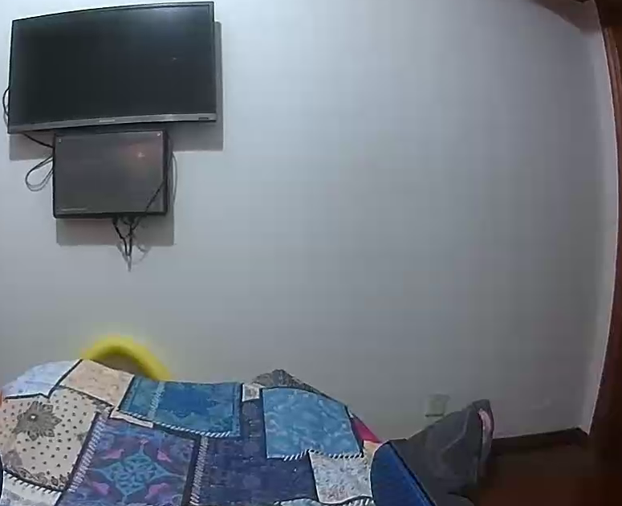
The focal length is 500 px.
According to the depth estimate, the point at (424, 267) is six feet from the camera.
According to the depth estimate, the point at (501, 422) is six feet from the camera.
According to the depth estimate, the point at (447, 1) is six feet from the camera.
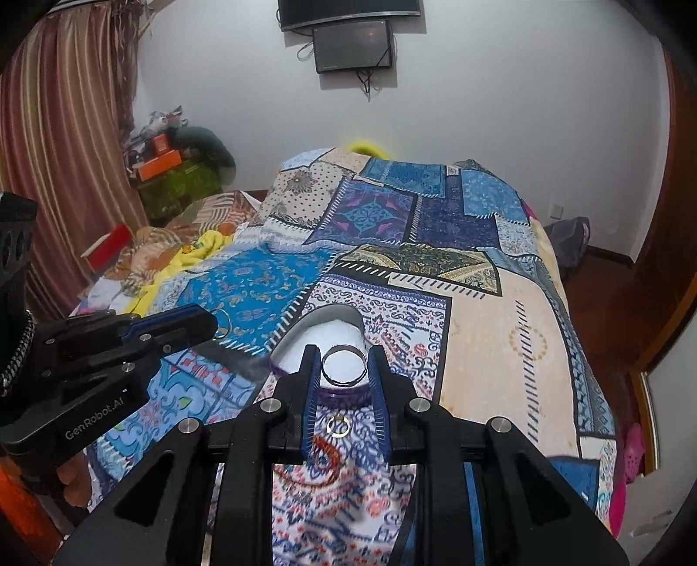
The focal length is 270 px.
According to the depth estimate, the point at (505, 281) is one foot from the camera.
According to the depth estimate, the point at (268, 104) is four feet from the camera.
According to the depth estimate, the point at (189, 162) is four feet from the camera.
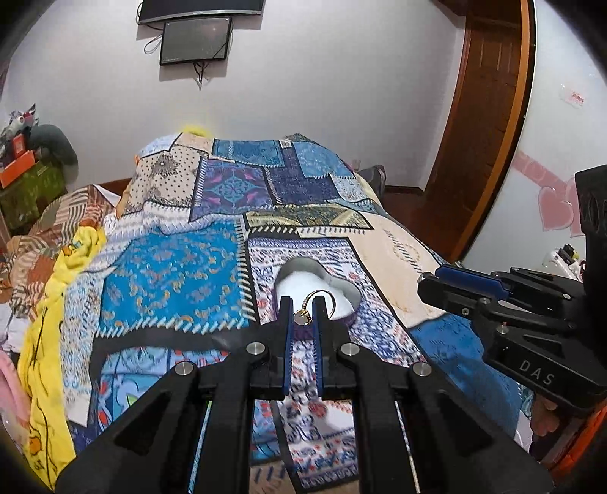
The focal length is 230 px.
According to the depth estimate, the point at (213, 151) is two feet from the camera.
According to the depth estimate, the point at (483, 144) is four feet from the camera.
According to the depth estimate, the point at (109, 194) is two feet from the camera.
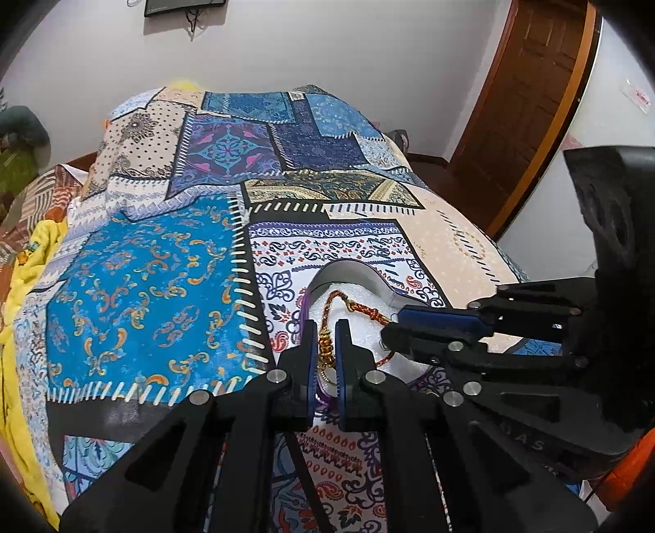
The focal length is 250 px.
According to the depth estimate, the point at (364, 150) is two feet from the camera.
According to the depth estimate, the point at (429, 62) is four feet from the camera.
